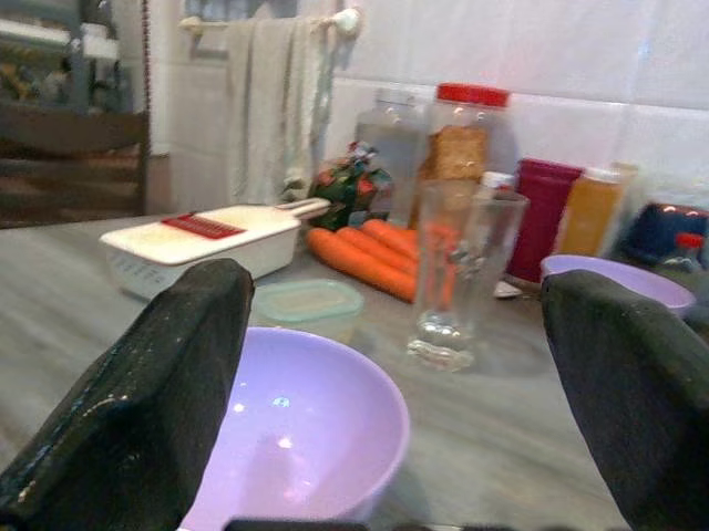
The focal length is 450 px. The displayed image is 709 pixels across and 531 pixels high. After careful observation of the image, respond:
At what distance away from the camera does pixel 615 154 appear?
59.6 cm

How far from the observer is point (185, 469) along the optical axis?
6.9cm

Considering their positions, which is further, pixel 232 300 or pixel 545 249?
pixel 545 249

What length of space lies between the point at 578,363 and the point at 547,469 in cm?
23.0

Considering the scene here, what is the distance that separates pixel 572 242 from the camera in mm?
546

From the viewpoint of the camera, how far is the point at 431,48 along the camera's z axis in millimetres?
741

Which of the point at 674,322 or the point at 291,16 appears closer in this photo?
the point at 674,322

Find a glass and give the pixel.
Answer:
(460, 278)

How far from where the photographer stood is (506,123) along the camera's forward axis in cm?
65.2

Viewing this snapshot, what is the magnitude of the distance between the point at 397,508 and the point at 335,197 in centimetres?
47.7

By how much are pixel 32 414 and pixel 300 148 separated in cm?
71.3

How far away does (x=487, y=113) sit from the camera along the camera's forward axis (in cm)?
62.5

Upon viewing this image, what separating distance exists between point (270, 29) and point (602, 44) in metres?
0.619

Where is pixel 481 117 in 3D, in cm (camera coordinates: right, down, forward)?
(17.7, -19.8, 62.5)

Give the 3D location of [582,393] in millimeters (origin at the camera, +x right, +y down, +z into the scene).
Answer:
(43, 25, 85)

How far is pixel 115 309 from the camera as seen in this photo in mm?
404

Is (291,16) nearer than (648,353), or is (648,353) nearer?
(648,353)

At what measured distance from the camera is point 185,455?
0.068 meters
